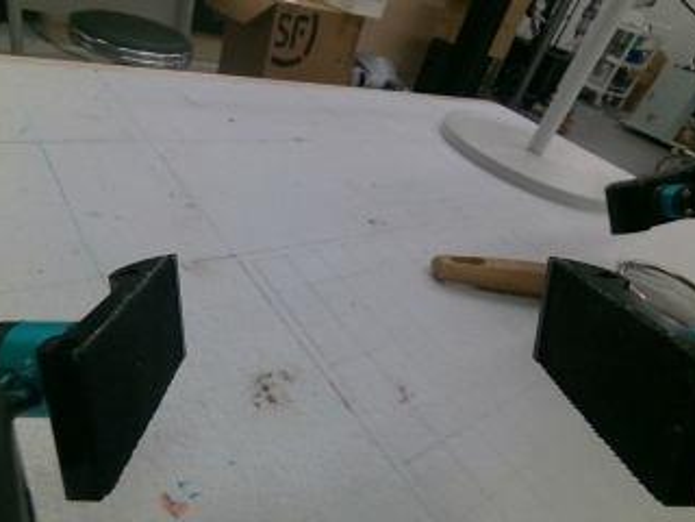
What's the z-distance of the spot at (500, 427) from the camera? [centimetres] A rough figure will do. The depth is 21 centimetres.
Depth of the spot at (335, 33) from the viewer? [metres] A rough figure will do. Close to 1.95 metres.
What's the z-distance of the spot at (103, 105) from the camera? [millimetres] About 344 millimetres from the camera.
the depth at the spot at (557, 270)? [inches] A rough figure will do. That's 4 inches.
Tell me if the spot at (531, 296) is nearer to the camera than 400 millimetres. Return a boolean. true
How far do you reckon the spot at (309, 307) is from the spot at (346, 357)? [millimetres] About 34 millimetres, straight-line.
